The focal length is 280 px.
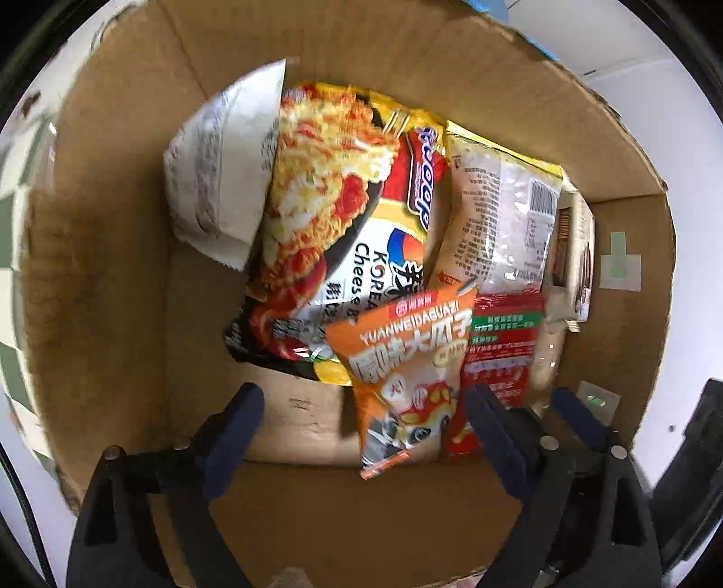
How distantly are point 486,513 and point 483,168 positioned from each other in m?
0.207

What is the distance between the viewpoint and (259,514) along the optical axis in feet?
0.348

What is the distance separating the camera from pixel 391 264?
127mm

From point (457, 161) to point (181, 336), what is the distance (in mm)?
193

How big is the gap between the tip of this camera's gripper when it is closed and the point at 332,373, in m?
0.017

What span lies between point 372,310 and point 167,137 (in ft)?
0.442

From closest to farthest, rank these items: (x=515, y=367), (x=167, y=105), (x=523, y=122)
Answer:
(x=167, y=105), (x=523, y=122), (x=515, y=367)

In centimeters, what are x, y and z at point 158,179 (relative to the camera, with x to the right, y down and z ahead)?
(-10.1, -6.1, 9.8)

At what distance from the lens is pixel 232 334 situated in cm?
12.7

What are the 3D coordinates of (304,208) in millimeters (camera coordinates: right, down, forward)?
(-26, -41, 115)

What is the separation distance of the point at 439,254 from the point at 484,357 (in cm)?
6.9

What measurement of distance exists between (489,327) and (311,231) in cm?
11.5

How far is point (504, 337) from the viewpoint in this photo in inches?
6.20

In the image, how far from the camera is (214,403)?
5.86 inches

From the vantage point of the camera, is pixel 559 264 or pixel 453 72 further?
pixel 559 264

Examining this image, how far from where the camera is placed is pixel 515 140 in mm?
134

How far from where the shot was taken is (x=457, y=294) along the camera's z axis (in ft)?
0.456

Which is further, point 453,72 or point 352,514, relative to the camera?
point 352,514

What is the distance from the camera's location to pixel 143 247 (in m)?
0.101

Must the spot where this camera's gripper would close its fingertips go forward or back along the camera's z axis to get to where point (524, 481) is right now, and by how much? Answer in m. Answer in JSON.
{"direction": "back", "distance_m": 0.071}

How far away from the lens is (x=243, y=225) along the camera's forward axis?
9.8 cm

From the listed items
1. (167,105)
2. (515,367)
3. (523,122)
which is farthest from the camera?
(515,367)

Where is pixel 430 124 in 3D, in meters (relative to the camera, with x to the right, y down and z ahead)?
(0.038, -0.102, 0.131)

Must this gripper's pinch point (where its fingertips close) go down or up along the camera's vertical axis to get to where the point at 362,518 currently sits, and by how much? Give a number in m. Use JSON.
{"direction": "down", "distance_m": 0.083}

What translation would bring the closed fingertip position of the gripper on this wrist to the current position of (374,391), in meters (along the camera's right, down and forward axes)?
(0.005, 0.009, 0.002)

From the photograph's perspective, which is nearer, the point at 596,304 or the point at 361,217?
the point at 361,217

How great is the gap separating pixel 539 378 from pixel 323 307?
0.206 m
